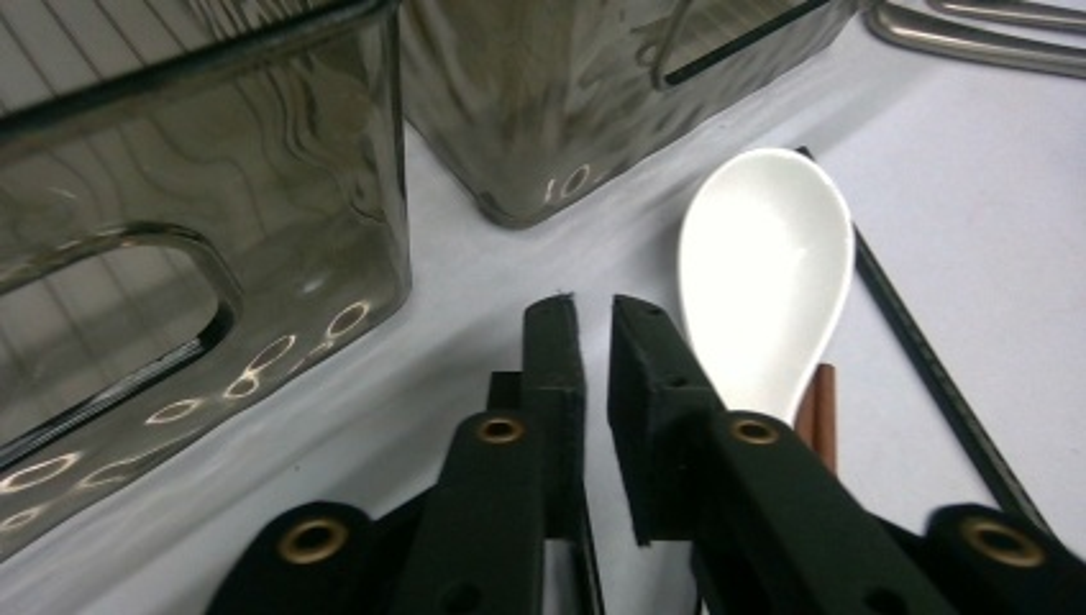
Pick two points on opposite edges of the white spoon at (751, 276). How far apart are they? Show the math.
True size ≈ 4.1 cm
Opposite edges: (678, 257), (844, 301)
Size in the image = √((844 - 678)² + (301 - 257)²) = 172 px
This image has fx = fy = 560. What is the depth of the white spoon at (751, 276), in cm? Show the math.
Distance from the camera = focal length · true size / size in the image = 560 · 4.1 / 172 = 13.3 cm
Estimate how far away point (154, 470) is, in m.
0.104
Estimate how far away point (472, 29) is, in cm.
9.9
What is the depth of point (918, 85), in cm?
19.5
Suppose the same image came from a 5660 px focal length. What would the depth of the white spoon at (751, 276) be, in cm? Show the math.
Distance from the camera = focal length · true size / size in the image = 5660 · 4.1 / 172 = 134.9 cm
